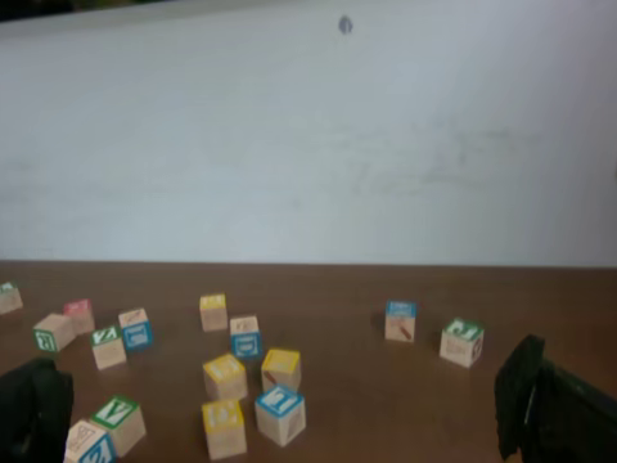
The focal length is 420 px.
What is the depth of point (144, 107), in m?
0.62
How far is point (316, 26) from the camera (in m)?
0.54
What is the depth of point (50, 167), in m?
0.68
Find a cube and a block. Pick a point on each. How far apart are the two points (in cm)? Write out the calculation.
Cube: at (463, 335), depth: about 40.9 cm
Block: at (223, 418), depth: about 33.1 cm
Gap across the image: about 23.4 cm
Depth gap = 40.9 - 33.1 = 7.8 cm
Total distance = sqrt(gap across the image^2 + depth gap^2) = sqrt(23.4^2 + 7.8^2) = 24.7 cm
